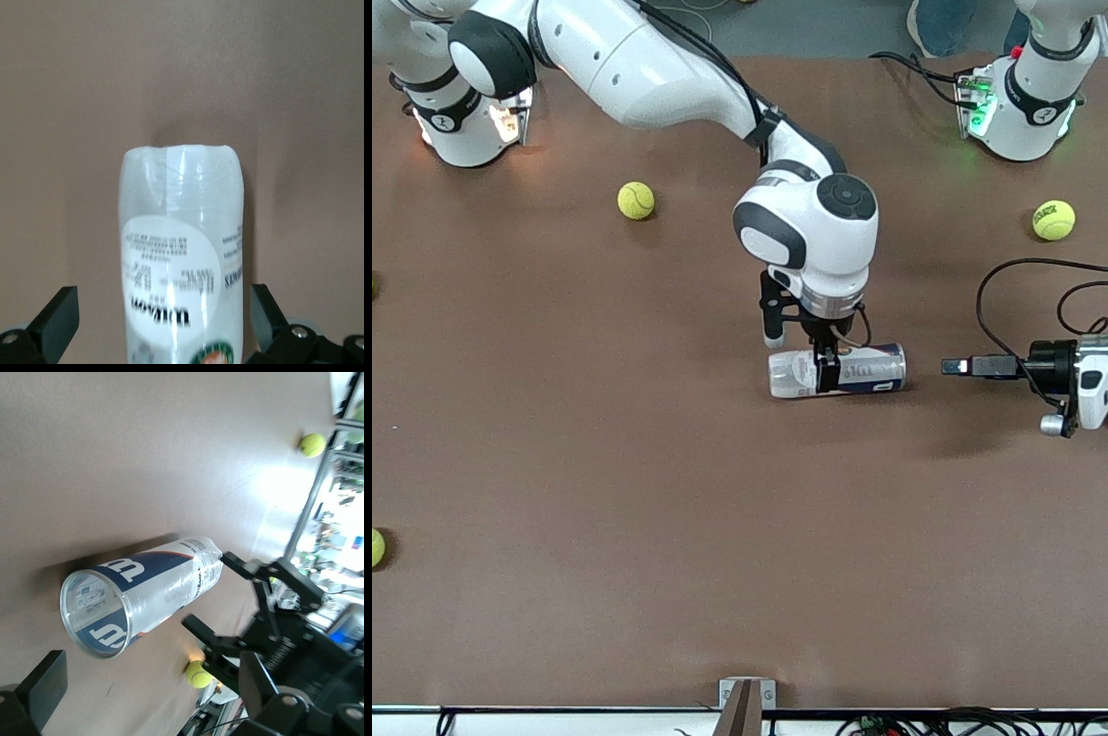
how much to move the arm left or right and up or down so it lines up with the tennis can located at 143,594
Left by 0.5 in / up by 1.0 in
